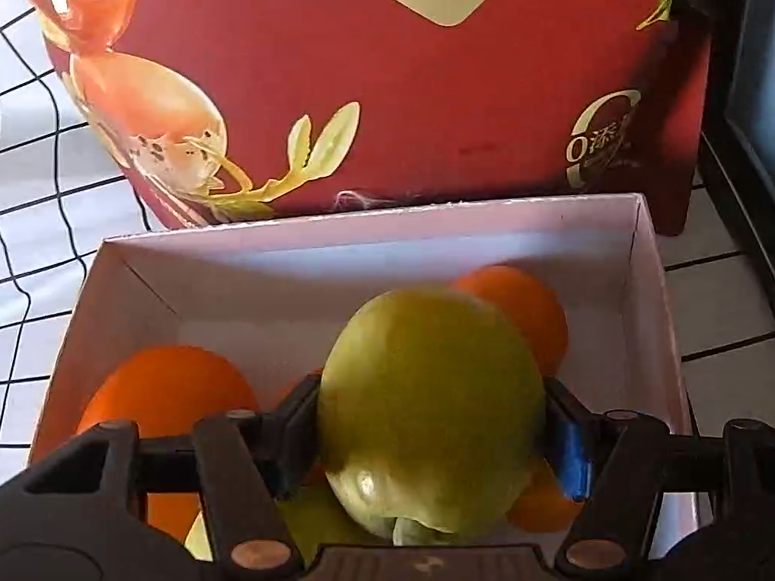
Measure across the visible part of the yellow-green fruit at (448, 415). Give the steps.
Actual size ≈ 4.6 cm
Endpoints: (318, 415), (543, 415)
Size in the image = 543 − 318 = 225 px
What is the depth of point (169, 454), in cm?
8.1
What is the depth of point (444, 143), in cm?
16.1
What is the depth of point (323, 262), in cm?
19.3
